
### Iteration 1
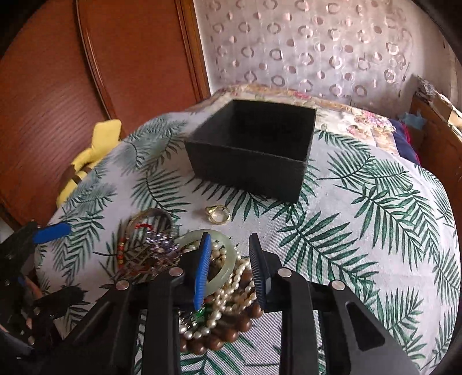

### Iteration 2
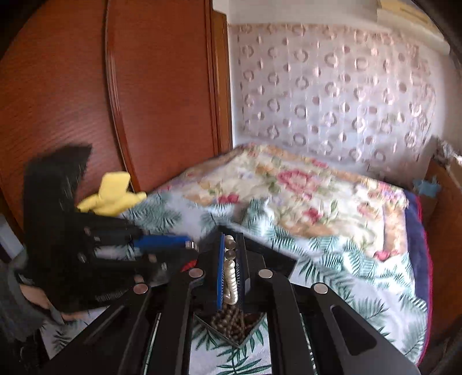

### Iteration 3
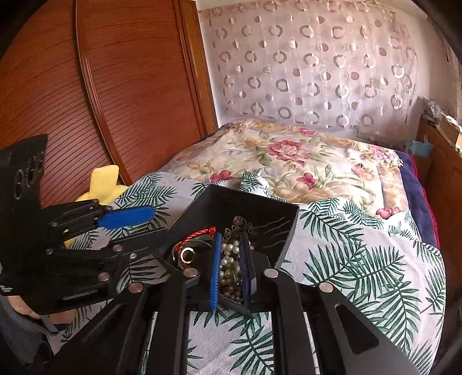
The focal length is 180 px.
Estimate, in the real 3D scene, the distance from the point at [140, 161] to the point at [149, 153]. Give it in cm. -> That's roughly 7.4 centimeters.
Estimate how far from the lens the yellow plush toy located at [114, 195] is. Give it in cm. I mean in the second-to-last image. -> Close to 55.6 centimeters.
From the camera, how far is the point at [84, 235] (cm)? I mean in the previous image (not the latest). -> I'd estimate 11.9 centimeters.
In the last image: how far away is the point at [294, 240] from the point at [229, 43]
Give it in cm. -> Approximately 216.6 centimeters.
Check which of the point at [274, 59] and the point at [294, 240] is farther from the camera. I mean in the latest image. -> The farther one is the point at [274, 59].
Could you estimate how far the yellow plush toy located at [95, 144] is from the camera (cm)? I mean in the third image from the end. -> The yellow plush toy located at [95, 144] sits about 45.6 centimeters away.
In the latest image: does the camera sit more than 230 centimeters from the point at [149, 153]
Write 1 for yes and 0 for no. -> 0
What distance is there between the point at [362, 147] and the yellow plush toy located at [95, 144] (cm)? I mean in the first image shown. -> roughly 71.4 centimeters
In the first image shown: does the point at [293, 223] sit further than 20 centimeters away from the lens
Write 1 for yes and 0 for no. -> 0
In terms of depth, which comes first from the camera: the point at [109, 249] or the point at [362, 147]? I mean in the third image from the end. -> The point at [109, 249] is in front.
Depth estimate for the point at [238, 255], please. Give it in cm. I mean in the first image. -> Maybe 14.4 centimeters.
